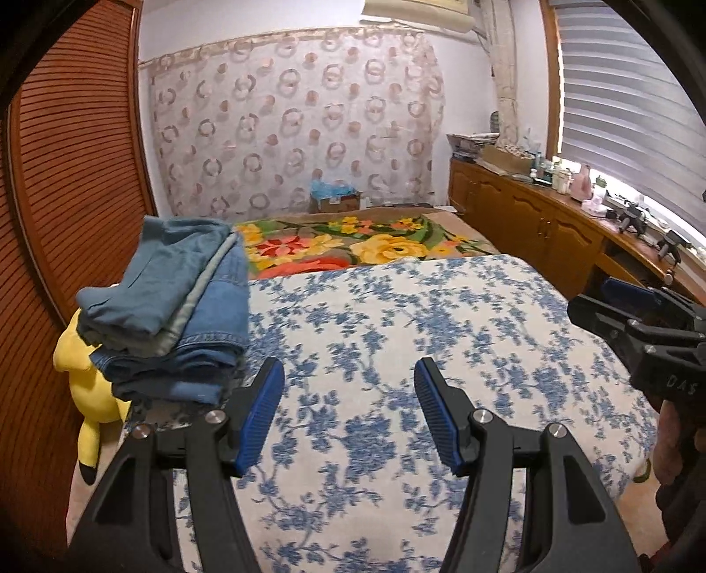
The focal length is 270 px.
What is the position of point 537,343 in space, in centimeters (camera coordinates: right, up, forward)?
(25.6, -6.9, 30.1)

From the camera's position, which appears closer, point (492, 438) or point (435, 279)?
point (492, 438)

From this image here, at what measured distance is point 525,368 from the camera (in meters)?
0.271

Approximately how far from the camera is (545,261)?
1246 mm

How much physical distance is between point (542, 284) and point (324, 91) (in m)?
1.930

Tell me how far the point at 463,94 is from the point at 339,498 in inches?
101.10

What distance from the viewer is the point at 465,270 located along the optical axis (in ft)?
1.476

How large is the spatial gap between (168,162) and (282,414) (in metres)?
2.210

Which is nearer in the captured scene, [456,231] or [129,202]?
[129,202]

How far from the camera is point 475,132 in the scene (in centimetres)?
189.5

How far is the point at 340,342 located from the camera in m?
0.326

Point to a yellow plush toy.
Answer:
[88, 388]

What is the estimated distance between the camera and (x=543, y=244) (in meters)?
1.234

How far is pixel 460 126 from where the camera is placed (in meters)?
1.854

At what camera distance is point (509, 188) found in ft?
4.695

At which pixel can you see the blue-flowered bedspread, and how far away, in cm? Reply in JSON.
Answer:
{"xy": [397, 335], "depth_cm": 33.3}

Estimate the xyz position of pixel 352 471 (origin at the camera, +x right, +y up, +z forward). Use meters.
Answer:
(0.002, -0.154, 0.197)

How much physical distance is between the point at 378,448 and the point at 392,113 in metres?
2.156

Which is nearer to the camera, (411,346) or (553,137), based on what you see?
(411,346)
